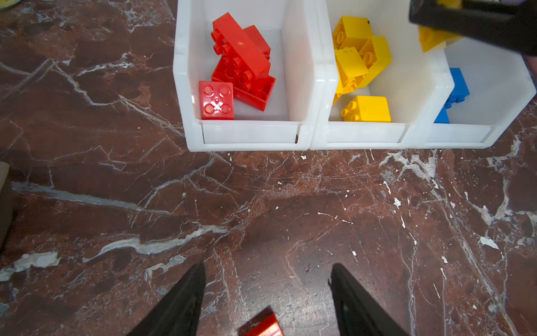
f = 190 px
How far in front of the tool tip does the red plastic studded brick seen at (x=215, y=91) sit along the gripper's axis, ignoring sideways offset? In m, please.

0.134 metres.

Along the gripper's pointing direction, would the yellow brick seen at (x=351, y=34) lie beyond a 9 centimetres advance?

Yes.

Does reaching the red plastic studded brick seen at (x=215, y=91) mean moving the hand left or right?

Left.

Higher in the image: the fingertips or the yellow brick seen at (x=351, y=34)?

The yellow brick seen at (x=351, y=34).

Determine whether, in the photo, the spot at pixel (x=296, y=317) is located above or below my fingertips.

Below.

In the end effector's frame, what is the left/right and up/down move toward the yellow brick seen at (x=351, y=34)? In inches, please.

4.3 inches to the right and 4.7 inches up.

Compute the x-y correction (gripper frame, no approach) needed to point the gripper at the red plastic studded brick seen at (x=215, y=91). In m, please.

0.048 metres to the left and 0.066 metres up.

